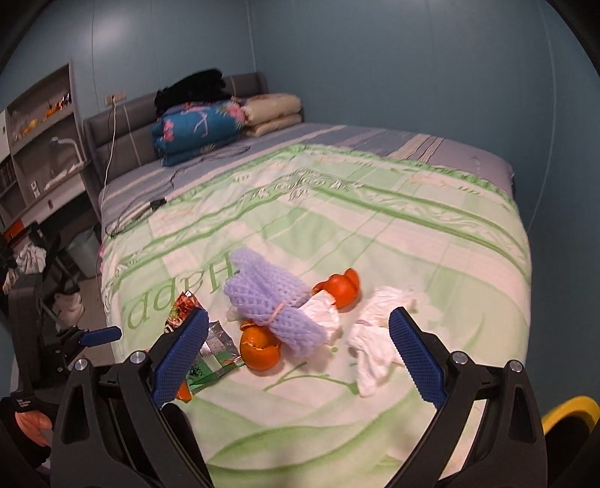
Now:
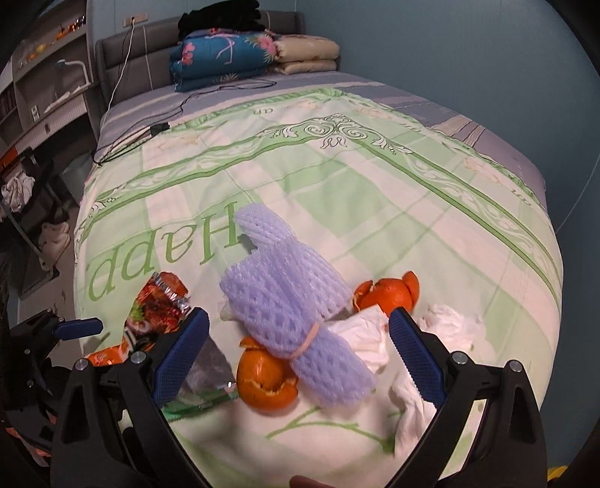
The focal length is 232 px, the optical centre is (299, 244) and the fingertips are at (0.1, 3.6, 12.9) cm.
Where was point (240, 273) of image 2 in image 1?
[234, 281]
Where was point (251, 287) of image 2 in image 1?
[241, 287]
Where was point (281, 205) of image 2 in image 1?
[262, 248]
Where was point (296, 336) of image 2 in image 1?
[269, 309]
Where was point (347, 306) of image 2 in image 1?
[307, 297]
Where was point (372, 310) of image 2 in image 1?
[320, 293]
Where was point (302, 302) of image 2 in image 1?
[270, 290]
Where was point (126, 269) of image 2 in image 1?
[156, 304]
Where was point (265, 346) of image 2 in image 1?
[252, 319]
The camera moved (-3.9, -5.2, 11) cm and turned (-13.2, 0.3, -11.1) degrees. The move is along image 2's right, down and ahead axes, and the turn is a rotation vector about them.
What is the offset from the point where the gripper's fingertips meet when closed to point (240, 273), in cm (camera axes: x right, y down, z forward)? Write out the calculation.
Match in image 1: (234, 281)
Lens distortion: small
Without the rotation = (234, 281) rotated by (13.2, -0.3, 11.1) degrees = (232, 214)
Parallax in y = 214 − 273 = -59 px
Pixels from centre = 214 − 244 = -30 px
Depth = (focal length × move down − pixels from centre × move ahead) / parallax = (232 × (-5.2) − (-30) × 11) / (-59) = (-1206.4 − (-330)) / (-59) = -876.4 / (-59) = 14.9 cm
Right of the camera ≈ -4.0 cm
Down from the camera ≈ 2.0 cm
Offset = (right, down, depth) − fingertips = (-4.0, 2.0, 14.9) − (0.1, 3.6, 12.9) = (-4.1, -1.6, 2.0) cm
Between the fingers? no
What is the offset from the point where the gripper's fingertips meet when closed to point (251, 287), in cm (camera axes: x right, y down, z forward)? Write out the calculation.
Match in image 1: (241, 287)
Lens distortion: small
Without the rotation = (241, 287) rotated by (13.2, -0.3, 11.1) degrees = (238, 221)
Parallax in y = 221 − 287 = -66 px
Pixels from centre = 221 − 244 = -23 px
Depth = (focal length × move down − pixels from centre × move ahead) / parallax = (232 × (-5.2) − (-23) × 11) / (-66) = (-1206.4 − (-253)) / (-66) = -953.4 / (-66) = 14.4 cm
Right of the camera = (x − centre x) × depth / focal length = (251 − 299) × 14.4 / 232 = -3.0 cm
Down from the camera = (y − centre y) × depth / focal length = (287 − 244) × 14.4 / 232 = 2.7 cm
Offset = (right, down, depth) − fingertips = (-3.0, 2.7, 14.4) − (0.1, 3.6, 12.9) = (-3.1, -0.9, 1.5) cm
Between the fingers? no
